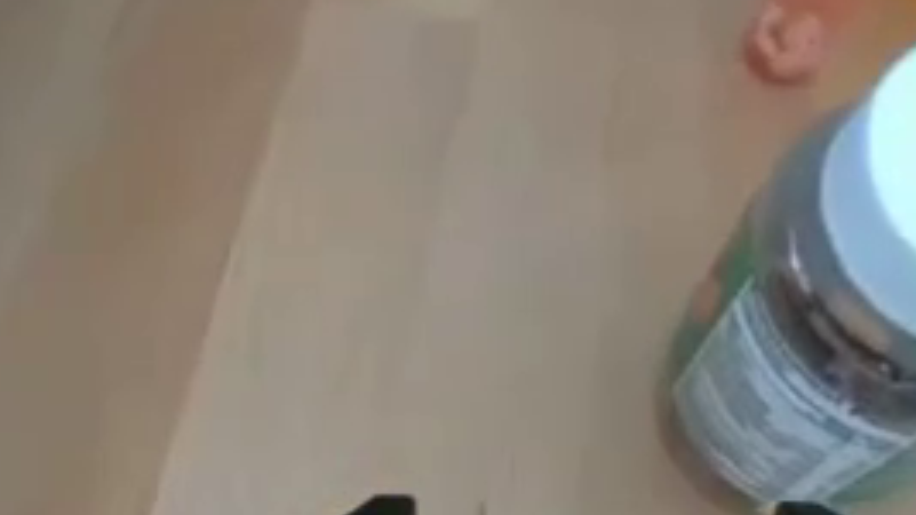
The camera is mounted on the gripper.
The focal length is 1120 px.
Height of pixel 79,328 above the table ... 0.0 cm
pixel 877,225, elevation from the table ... 11.1 cm
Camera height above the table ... 25.2 cm
